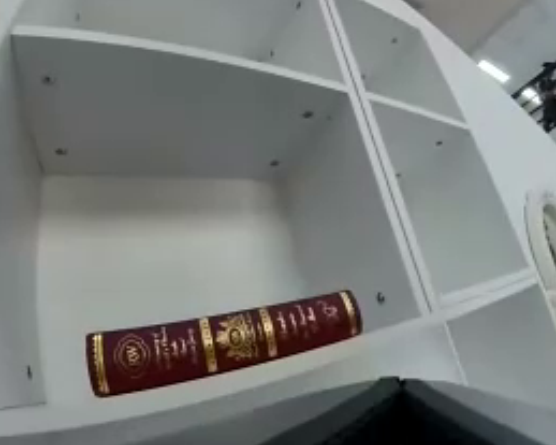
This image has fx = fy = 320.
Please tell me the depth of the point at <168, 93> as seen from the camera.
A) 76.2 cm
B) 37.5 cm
B) 37.5 cm
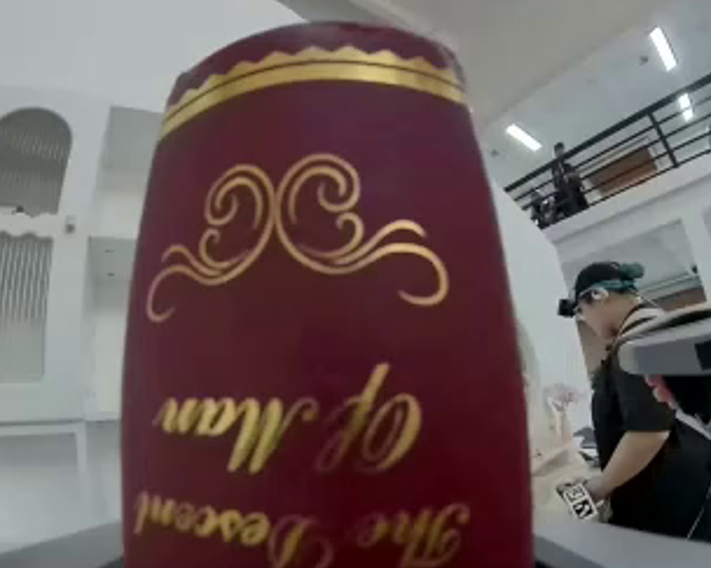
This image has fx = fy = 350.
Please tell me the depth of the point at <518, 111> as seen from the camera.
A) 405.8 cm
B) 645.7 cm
A) 405.8 cm
